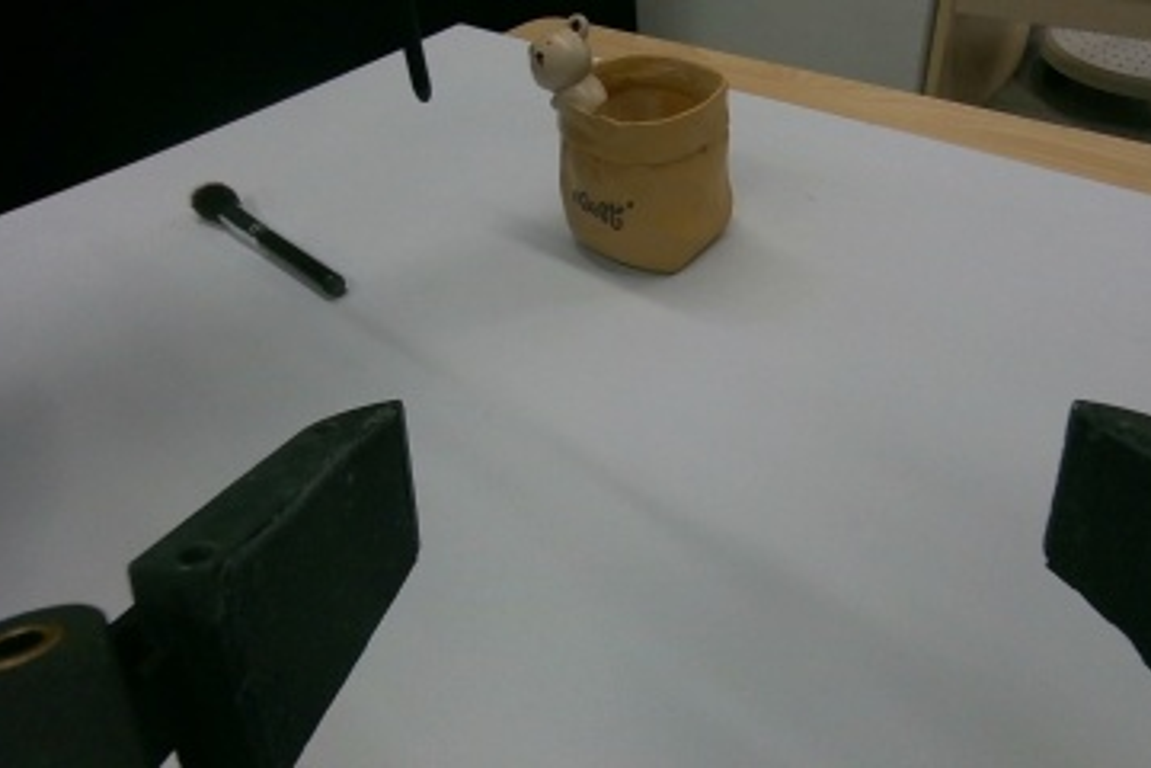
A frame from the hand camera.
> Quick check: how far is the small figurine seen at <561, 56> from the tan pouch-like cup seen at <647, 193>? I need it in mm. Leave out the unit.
66
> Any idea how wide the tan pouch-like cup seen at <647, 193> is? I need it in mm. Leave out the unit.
77
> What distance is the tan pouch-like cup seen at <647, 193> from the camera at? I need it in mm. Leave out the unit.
304
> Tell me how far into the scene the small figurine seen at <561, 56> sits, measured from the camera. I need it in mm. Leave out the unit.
287
